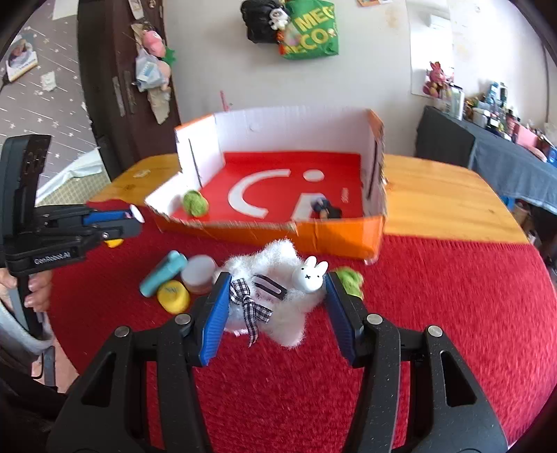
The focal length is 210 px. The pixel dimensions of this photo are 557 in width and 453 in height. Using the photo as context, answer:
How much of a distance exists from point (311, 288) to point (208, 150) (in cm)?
33.5

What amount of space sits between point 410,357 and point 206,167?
14.92 inches

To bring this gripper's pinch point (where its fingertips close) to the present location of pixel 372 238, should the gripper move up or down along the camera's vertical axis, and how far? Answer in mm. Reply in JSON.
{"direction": "up", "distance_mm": 23}

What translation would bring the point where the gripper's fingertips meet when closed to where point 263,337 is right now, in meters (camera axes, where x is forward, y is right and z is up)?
(0.020, -0.011, -0.053)

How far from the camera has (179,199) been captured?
1.000 ft

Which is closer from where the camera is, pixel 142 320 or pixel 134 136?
pixel 142 320

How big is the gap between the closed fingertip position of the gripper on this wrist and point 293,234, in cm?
5.8

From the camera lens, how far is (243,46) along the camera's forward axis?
3.463 ft

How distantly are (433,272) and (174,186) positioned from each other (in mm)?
348

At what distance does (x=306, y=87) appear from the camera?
115.1 centimetres

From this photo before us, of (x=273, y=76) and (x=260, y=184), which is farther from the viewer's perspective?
(x=273, y=76)

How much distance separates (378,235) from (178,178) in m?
0.281

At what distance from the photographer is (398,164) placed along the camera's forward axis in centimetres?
37.1

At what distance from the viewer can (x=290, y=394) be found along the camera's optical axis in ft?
0.363

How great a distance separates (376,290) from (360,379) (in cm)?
8.1

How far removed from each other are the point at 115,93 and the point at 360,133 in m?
1.219

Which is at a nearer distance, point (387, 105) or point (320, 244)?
point (320, 244)

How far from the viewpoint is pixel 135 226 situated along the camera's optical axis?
0.173 metres

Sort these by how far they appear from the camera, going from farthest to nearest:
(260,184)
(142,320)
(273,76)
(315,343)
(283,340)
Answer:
1. (273,76)
2. (260,184)
3. (142,320)
4. (315,343)
5. (283,340)

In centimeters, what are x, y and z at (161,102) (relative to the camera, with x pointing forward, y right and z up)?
(114.6, -79.0, 81.8)

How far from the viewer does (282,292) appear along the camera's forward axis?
0.357 feet

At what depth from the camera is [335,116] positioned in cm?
30.3

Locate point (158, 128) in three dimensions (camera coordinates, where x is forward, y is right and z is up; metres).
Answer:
(1.202, -0.802, 0.636)

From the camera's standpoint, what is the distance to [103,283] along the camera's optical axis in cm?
19.9

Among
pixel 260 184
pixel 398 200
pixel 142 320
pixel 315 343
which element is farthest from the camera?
pixel 260 184

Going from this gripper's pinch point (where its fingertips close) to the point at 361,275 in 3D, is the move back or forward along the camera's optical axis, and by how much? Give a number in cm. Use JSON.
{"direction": "forward", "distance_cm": 5.5}

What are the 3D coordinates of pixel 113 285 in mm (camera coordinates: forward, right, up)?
(197, -198, -76)
